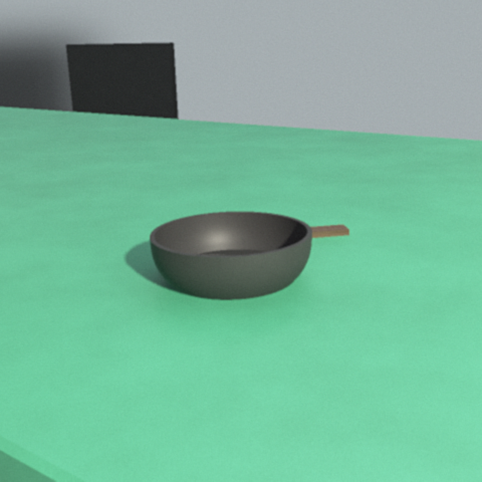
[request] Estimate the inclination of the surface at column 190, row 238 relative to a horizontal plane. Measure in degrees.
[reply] about 75°
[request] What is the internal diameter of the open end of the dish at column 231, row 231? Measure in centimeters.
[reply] about 6.1 centimetres
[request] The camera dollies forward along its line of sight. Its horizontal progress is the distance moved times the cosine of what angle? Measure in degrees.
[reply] about 17°
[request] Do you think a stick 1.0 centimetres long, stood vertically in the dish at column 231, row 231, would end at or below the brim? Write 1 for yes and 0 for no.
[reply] 1
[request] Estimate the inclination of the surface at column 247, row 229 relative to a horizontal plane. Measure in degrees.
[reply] about 79°
